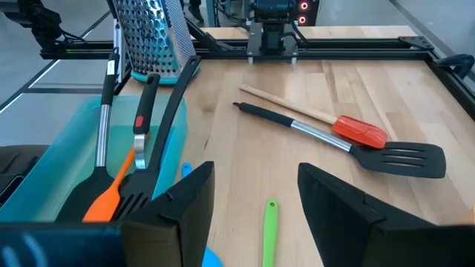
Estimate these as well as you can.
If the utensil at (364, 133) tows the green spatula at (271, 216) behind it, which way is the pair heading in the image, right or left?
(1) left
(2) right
2
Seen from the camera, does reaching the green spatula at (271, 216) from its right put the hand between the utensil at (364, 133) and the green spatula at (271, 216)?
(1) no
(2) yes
2
